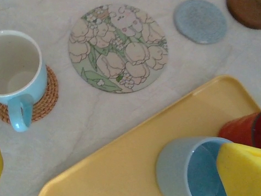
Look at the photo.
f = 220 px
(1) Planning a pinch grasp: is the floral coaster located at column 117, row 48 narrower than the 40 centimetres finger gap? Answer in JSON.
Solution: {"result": true}
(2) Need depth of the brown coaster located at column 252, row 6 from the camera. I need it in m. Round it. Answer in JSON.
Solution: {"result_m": 0.45}
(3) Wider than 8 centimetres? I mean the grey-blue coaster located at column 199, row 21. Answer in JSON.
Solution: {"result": true}
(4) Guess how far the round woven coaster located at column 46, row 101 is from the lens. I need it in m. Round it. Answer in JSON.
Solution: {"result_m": 0.34}
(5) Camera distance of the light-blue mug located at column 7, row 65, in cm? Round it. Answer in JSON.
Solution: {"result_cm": 32}
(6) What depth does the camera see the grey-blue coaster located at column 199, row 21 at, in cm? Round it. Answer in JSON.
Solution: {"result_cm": 43}
